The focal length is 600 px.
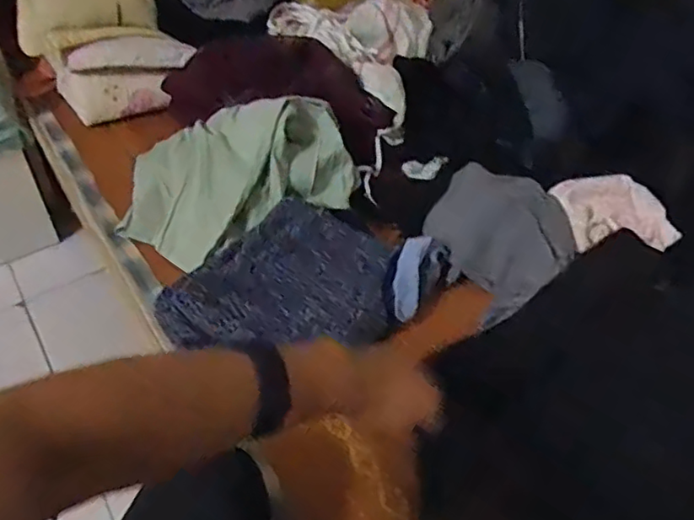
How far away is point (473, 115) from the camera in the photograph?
3.740ft

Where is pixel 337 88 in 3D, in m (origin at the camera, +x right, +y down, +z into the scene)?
(-0.017, -0.305, 1.069)

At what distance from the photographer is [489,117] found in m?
1.140

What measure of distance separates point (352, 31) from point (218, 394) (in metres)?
0.909

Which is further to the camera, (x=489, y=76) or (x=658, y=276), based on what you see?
(x=489, y=76)

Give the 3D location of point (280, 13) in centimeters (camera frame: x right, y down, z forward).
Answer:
(-12.4, -45.4, 111.1)

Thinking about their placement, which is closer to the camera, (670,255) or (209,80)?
(670,255)

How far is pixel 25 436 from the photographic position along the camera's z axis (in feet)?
0.985

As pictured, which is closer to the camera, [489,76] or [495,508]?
[495,508]

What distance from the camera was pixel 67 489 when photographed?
321 millimetres

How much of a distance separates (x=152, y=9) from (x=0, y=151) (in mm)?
400

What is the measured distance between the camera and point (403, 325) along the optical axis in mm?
851

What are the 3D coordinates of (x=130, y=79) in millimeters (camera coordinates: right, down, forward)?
(-415, -345, 1136)

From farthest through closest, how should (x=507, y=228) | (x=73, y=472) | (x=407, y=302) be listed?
(x=507, y=228), (x=407, y=302), (x=73, y=472)

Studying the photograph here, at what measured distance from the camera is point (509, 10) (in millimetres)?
1197

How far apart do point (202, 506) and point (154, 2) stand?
971mm

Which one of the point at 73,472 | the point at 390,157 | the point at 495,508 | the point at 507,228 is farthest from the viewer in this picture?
the point at 390,157

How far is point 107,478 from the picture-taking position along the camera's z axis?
0.348 metres

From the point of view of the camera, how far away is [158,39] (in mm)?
1130

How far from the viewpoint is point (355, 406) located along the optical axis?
0.476m

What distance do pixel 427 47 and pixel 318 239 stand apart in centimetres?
53.6

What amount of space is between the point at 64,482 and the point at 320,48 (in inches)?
34.83

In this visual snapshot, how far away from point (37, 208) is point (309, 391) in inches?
41.67
